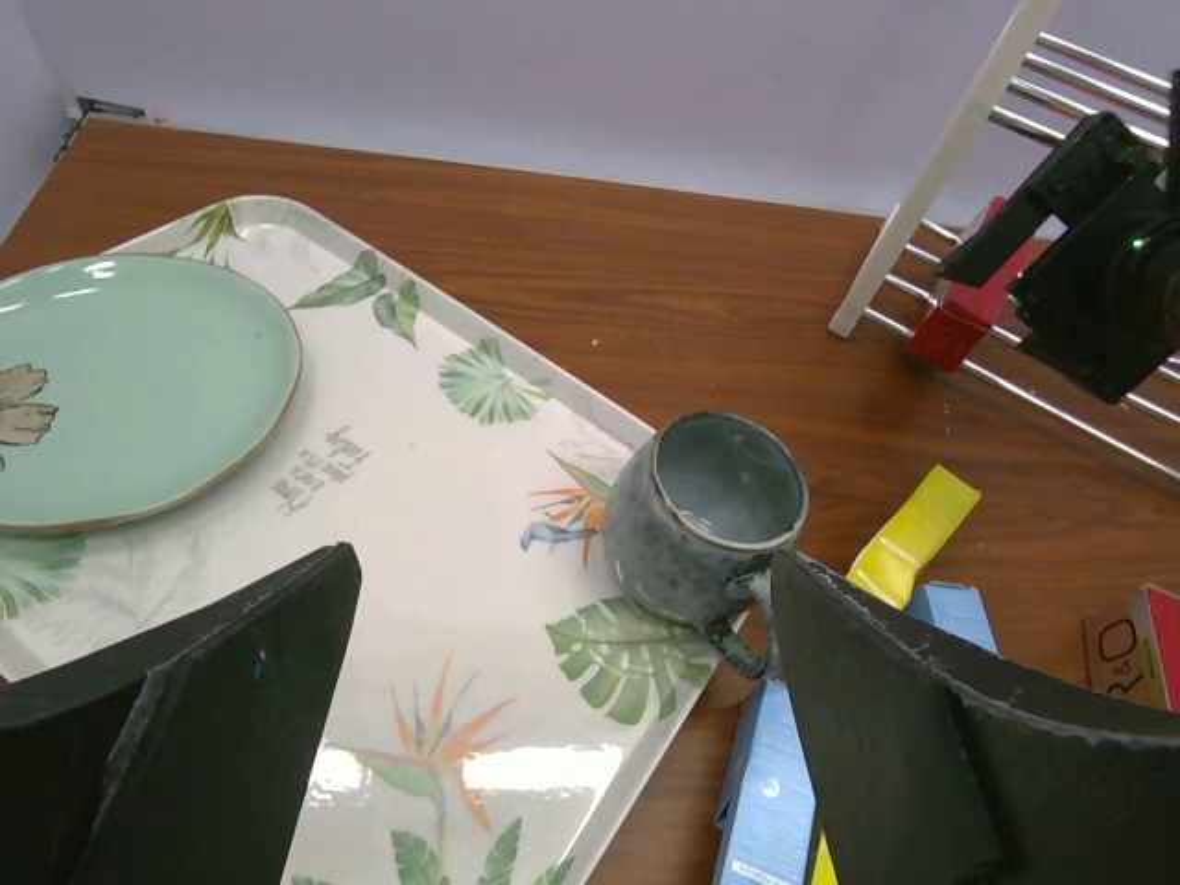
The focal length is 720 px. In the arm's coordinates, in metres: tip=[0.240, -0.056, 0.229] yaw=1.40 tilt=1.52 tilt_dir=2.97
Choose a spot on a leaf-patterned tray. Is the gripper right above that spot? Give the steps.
Leaf-patterned tray: pixel (509, 705)
Spot straight below the gripper: (495, 810)
Gap right in the picture ≈ 0.002 m
Gap up in the picture ≈ 0.046 m
Picture right, in the arm's axes = (cos(yaw), sin(yaw)) = (cos(1.40), sin(1.40)) = (0.170, 0.985)
Picture up, in the arm's axes = (-sin(yaw), cos(yaw)) = (-0.985, 0.170)
Move = gap right × picture right + gap up × picture up = 0.002 × (0.170, 0.985) + 0.046 × (-0.985, 0.170) = (-0.045, 0.010) m
Goal = tip + move = (0.240, -0.056) + (-0.045, 0.010) = (0.195, -0.046) m
Distance to move = √((-0.045)² + 0.010²) = 0.046 m
Lined up (within 0.02 m)? 0.046 ≥ 0.02, so no
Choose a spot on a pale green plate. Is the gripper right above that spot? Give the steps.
Pale green plate: pixel (150, 369)
Spot straight below the gripper: (495, 810)
Gap right in the picture ≈ -0.217 m
Gap up in the picture ≈ 0.217 m
Picture right, in the arm's axes = (cos(yaw), sin(yaw)) = (cos(1.40), sin(1.40)) = (0.170, 0.985)
Picture up, in the arm's axes = (-sin(yaw), cos(yaw)) = (-0.985, 0.170)
Move = gap right × picture right + gap up × picture up = -0.217 × (0.170, 0.985) + 0.217 × (-0.985, 0.170) = (-0.251, -0.177) m
Goal = tip + move = (0.240, -0.056) + (-0.251, -0.177) = (-0.011, -0.233) m
Distance to move = √((-0.251)² + (-0.177)²) = 0.307 m
Lined up (within 0.02 m)? 0.307 ≥ 0.02, so no
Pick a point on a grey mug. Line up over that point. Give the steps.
Grey mug: pixel (710, 496)
Spot straight below the gripper: (495, 810)
Gap right in the picture ≈ 0.103 m
Gap up in the picture ≈ 0.157 m
Picture right, in the arm's axes = (cos(yaw), sin(yaw)) = (cos(1.40), sin(1.40)) = (0.170, 0.985)
Picture up, in the arm's axes = (-sin(yaw), cos(yaw)) = (-0.985, 0.170)
Move = gap right × picture right + gap up × picture up = 0.103 × (0.170, 0.985) + 0.157 × (-0.985, 0.170) = (-0.137, 0.128) m
Goal = tip + move = (0.240, -0.056) + (-0.137, 0.128) = (0.103, 0.072) m
Distance to move = √((-0.137)² + 0.128²) = 0.187 m
Lined up already (within 0.02 m)? 0.187 ≥ 0.02, so no
